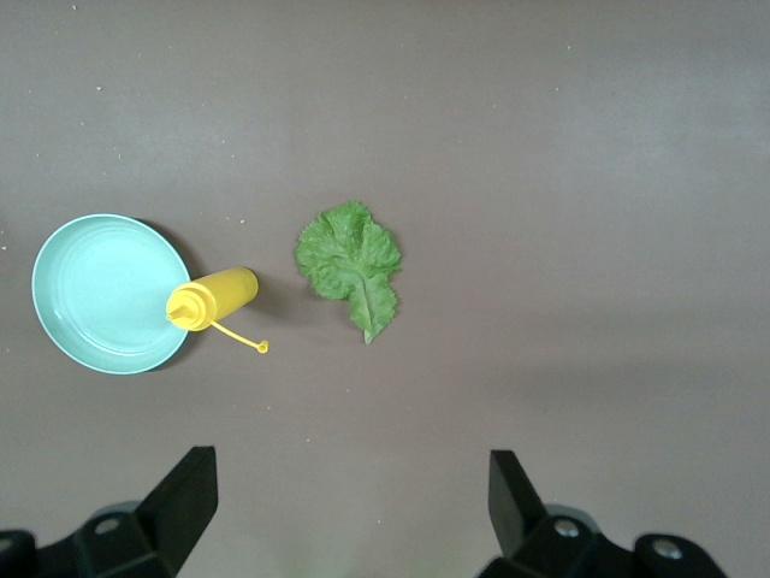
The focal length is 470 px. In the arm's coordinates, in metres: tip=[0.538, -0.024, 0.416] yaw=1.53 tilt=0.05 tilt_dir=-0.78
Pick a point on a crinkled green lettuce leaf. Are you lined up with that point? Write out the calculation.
Crinkled green lettuce leaf: at (351, 266)
Where the gripper would land: (386, 288)
Gap right in the image ≈ -0.041 m
Gap up in the image ≈ 0.028 m
Image right, in the arm's axes = (cos(yaw), sin(yaw)) = (cos(1.53), sin(1.53)) = (0.041, 0.999)
Image up, in the arm's axes = (-sin(yaw), cos(yaw)) = (-0.999, 0.041)
Move = gap right * image right + gap up * image up = -0.041 * (0.041, 0.999) + 0.028 * (-0.999, 0.041) = (-0.030, -0.040) m
Target = tip + move = (0.538, -0.024) + (-0.030, -0.040) = (0.508, -0.064) m
Distance to move = sqrt((-0.030)^2 + (-0.040)^2) = 0.050 m
Lined up (within 0.02 m)? 0.050 >= 0.02, so no
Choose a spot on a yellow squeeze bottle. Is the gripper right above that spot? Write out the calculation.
Yellow squeeze bottle: at (214, 298)
Where the gripper would land: (386, 288)
Gap right in the image ≈ -0.161 m
Gap up in the image ≈ 0.012 m (measured parallel to the ground, though from here the point appears below the landing spot)
Image right, in the arm's axes = (cos(yaw), sin(yaw)) = (cos(1.53), sin(1.53)) = (0.041, 0.999)
Image up, in the arm's axes = (-sin(yaw), cos(yaw)) = (-0.999, 0.041)
Move = gap right * image right + gap up * image up = -0.161 * (0.041, 0.999) + 0.012 * (-0.999, 0.041) = (-0.019, -0.160) m
Target = tip + move = (0.538, -0.024) + (-0.019, -0.160) = (0.519, -0.184) m
Distance to move = sqrt((-0.019)^2 + (-0.160)^2) = 0.161 m
Lined up (within 0.02 m)? 0.161 >= 0.02, so no
